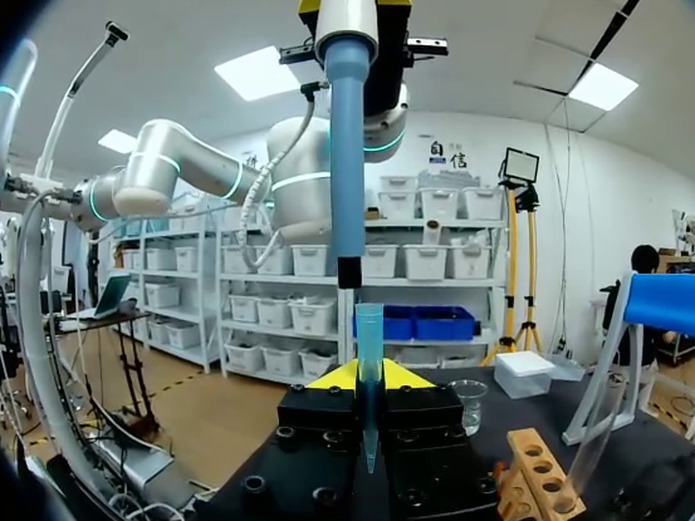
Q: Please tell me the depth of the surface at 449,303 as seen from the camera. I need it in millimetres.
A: Approximately 2221 millimetres
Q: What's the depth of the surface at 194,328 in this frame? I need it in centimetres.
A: Approximately 253.8 centimetres
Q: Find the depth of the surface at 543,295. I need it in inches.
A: Approximately 77.5 inches
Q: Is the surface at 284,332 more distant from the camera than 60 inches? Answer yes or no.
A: Yes
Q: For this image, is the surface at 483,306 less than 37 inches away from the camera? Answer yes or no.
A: No
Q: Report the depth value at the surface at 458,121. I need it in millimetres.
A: Approximately 2235 millimetres
